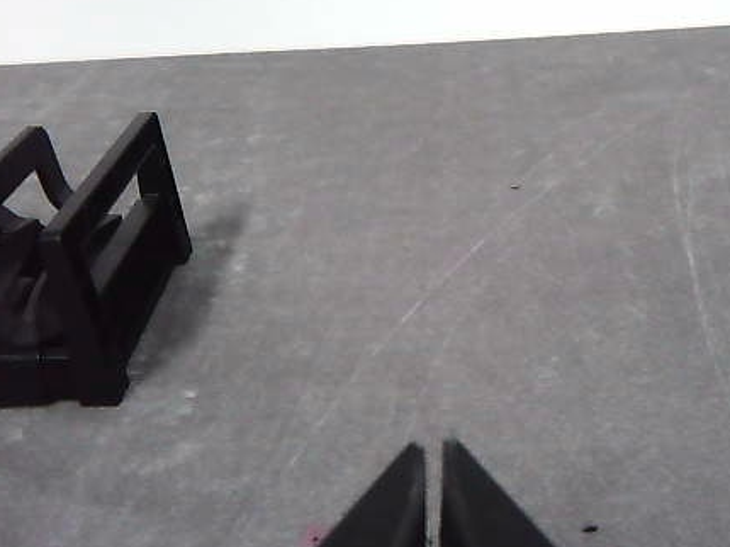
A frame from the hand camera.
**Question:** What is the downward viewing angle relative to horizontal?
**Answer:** 33 deg

